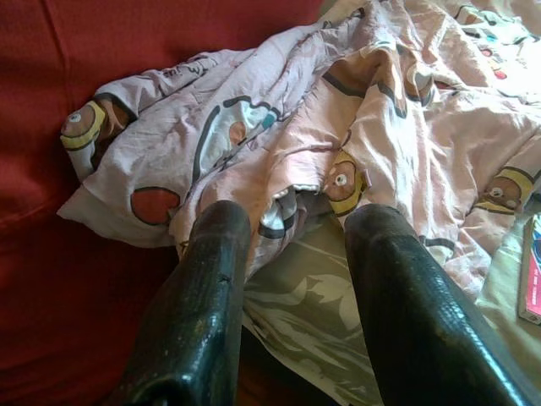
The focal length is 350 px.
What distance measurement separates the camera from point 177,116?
1.459 feet

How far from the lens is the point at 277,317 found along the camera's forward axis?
462 mm

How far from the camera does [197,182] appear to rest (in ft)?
1.419

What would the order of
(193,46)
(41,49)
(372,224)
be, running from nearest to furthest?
(372,224)
(41,49)
(193,46)

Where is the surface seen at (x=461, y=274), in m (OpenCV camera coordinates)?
(0.207, 0.077, 0.372)

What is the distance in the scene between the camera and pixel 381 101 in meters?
0.408

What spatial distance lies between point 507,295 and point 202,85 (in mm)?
458

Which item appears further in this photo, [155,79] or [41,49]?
[155,79]

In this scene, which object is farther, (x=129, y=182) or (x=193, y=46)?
(x=193, y=46)

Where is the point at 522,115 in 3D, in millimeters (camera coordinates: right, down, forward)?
(323, -116, 437)

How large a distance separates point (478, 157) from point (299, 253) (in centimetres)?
27.1

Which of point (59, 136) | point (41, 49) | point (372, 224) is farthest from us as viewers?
point (59, 136)

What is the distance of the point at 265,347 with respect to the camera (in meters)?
0.526

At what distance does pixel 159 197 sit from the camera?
16.68 inches

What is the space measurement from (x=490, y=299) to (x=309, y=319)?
0.205 m

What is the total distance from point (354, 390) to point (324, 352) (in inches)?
3.14

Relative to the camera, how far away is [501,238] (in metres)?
0.403

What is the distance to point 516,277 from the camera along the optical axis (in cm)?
38.6

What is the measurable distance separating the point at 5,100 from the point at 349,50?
1.960 ft

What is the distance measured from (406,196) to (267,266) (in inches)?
7.27

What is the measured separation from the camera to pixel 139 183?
16.16 inches

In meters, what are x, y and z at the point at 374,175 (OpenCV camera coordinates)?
(0.114, -0.033, 0.384)
